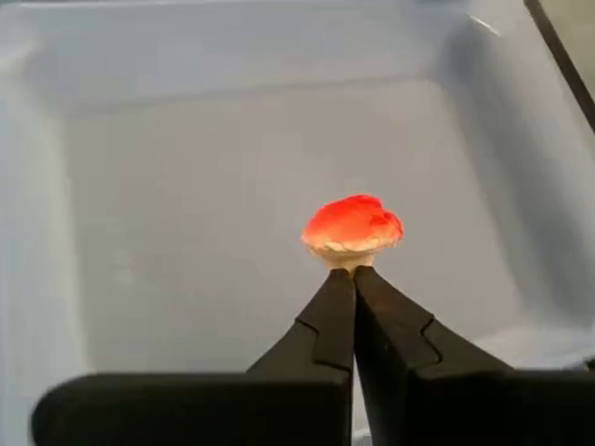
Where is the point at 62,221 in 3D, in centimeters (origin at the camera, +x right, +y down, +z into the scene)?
(-11.7, -0.1, 20.0)

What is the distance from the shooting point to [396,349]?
65 millimetres

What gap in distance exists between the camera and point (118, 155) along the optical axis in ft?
0.70

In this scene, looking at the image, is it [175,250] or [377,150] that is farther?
[377,150]

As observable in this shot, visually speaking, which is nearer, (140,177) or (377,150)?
(140,177)

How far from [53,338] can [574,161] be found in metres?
0.27

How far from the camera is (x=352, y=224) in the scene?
0.10m

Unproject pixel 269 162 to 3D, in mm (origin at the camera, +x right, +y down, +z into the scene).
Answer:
(-16, -34, 227)

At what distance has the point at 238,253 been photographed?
8.30 inches

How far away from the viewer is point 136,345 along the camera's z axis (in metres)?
0.19

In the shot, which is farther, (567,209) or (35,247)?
(567,209)

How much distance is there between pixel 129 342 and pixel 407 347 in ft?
0.54

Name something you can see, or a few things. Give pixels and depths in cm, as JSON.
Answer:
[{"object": "red-topped white mushroom", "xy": [351, 232], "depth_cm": 10.1}]

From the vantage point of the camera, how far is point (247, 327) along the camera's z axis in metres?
0.20

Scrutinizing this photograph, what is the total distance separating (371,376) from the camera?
0.08 m

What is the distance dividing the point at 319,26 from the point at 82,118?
0.13 m

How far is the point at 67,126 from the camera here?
214 mm

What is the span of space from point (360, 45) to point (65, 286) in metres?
0.20
